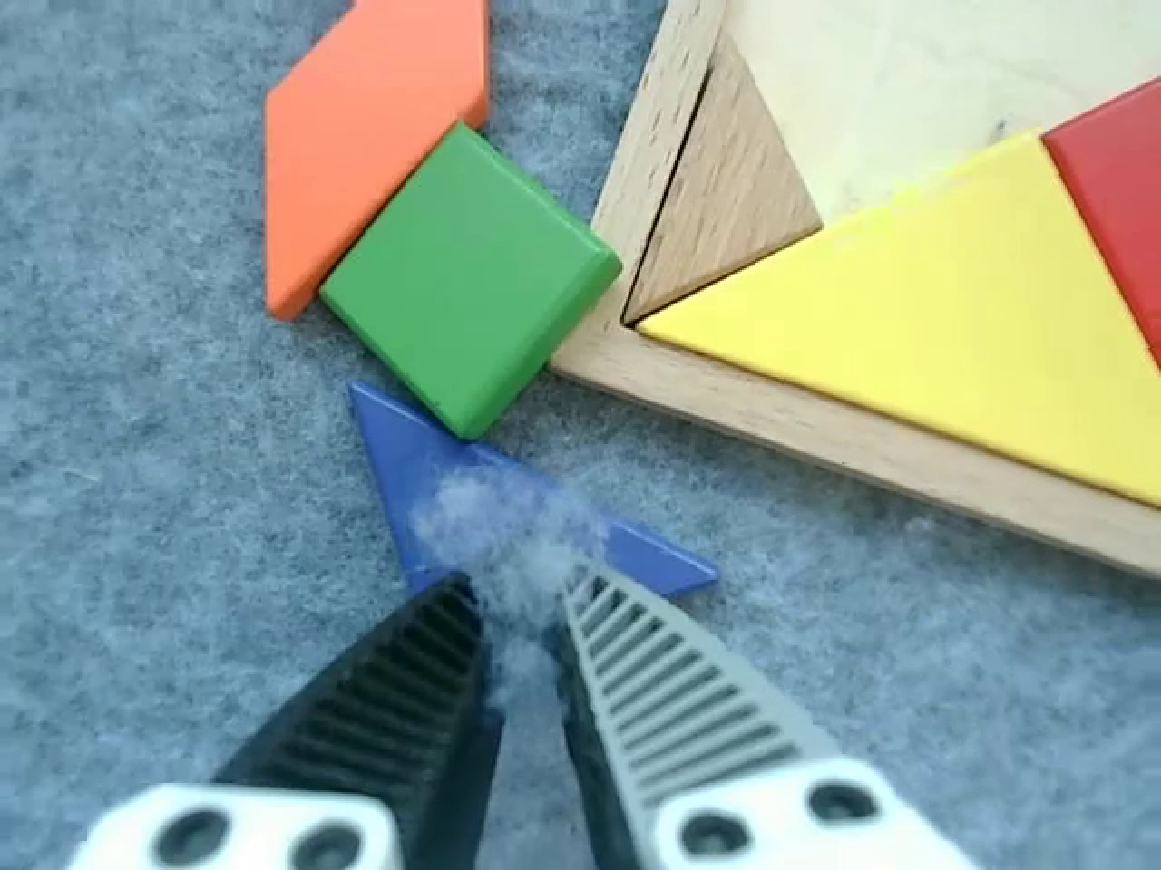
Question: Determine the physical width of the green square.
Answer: 3.5 cm

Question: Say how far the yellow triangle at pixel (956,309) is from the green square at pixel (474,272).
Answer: 7.3 cm

